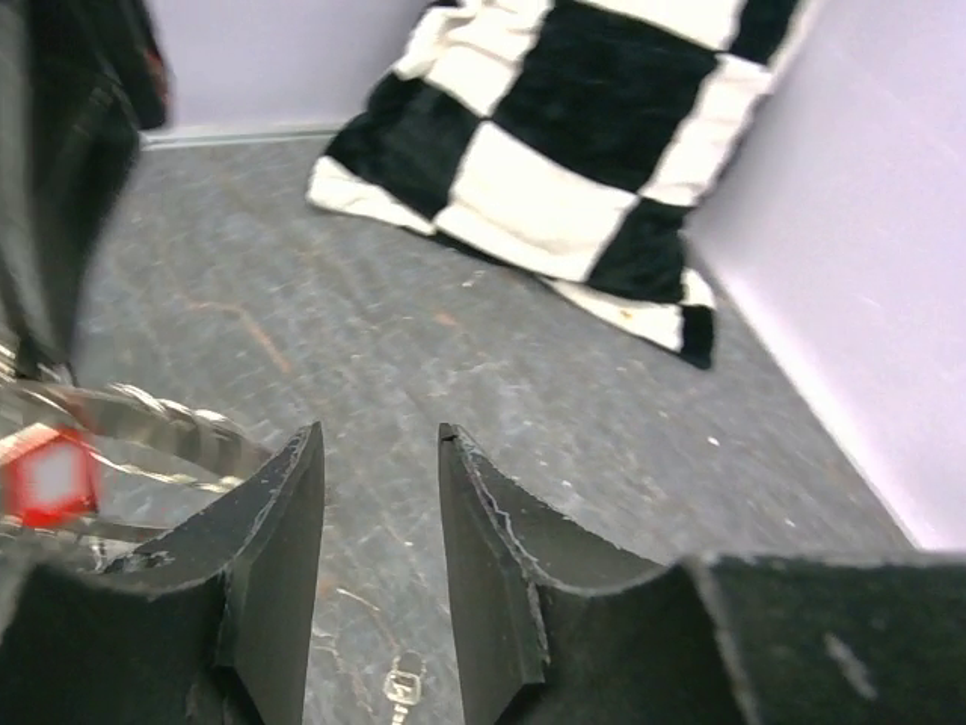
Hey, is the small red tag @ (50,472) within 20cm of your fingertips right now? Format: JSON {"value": true}
